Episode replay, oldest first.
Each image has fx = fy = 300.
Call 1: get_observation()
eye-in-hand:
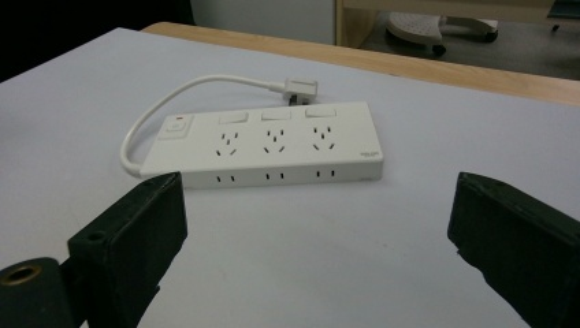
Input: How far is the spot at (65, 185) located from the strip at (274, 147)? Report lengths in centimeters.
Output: 21.4
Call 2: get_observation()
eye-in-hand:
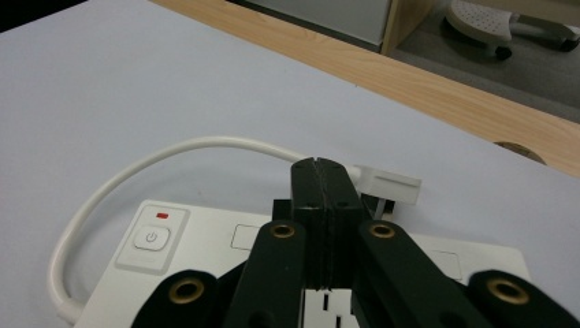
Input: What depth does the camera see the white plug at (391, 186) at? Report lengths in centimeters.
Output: 17.1
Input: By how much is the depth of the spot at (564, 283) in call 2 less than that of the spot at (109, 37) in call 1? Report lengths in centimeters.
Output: 41.1
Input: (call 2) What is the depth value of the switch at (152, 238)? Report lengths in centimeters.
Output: 16.0
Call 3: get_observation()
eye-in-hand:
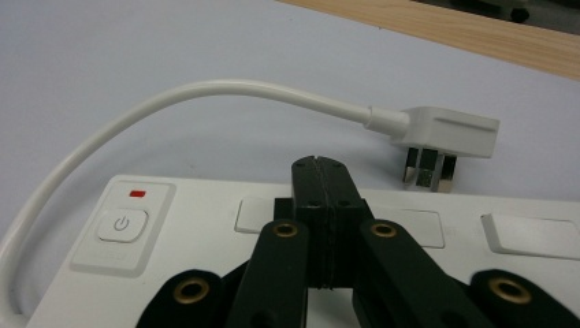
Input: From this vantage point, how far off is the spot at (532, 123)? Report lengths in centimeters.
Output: 16.0
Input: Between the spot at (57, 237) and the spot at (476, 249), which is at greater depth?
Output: spot at (57, 237)
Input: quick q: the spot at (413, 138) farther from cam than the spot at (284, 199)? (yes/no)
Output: Yes.
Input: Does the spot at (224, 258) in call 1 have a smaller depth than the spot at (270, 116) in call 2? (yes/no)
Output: Yes.
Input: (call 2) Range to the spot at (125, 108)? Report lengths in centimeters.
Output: 27.0
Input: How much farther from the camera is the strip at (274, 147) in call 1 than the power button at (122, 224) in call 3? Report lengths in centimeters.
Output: 15.4
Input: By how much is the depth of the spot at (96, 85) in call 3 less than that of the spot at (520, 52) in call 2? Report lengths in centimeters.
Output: 119.6
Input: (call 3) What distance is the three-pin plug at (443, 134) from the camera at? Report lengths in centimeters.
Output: 11.9
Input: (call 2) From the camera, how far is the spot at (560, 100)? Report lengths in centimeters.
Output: 119.3
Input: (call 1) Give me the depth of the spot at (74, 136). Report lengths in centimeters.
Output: 35.1
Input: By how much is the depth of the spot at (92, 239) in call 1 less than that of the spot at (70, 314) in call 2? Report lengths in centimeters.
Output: 8.8
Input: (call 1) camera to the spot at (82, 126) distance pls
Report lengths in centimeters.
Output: 36.5
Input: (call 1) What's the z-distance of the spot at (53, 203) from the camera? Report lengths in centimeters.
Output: 27.7
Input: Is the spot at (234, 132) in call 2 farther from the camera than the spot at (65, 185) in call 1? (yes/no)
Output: No.
